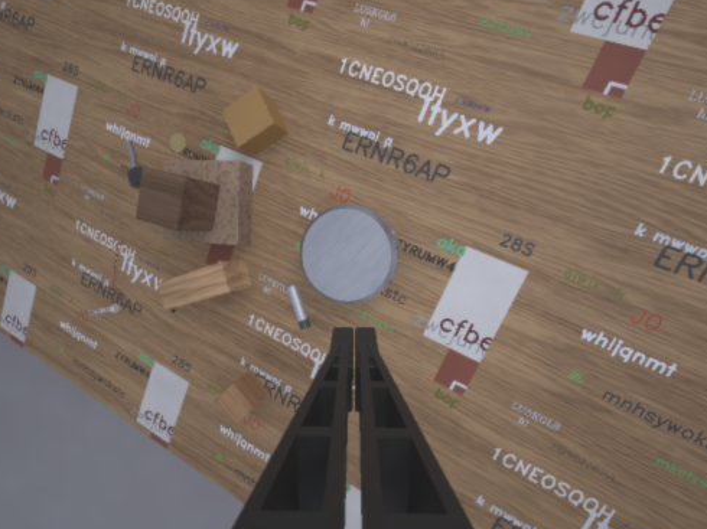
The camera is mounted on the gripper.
**At what distance from the camera does the can @ (349, 254) appear? Report lengths in mm. Write numbers in words.**
two hundred sixty millimetres

**How far is the cube @ (176, 201) away from the box @ (228, 199)? Report lengths in mm. Write numbers in words.**
forty-nine millimetres

**Depth to the box @ (228, 199), please. Report lengths in mm. Write numbers in words.**
two hundred ninety-eight millimetres

**Using depth, how far is the can @ (349, 254) from the battery @ (299, 307)? Report lengths in mm. Write numbers in words.**
eighty-three millimetres

**What is the distance between the camera and the point at (351, 271)? Report lengths in mm. Write numbers in words.**
two hundred sixty-one millimetres

